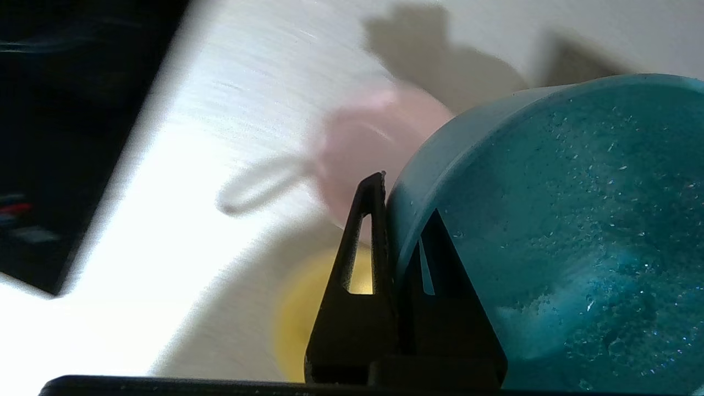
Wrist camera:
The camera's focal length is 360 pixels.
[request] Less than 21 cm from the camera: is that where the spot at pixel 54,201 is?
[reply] no
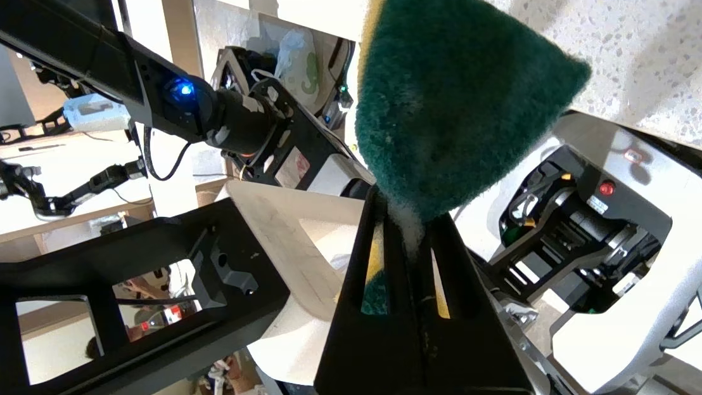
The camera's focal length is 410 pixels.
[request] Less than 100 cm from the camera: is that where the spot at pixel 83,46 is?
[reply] yes
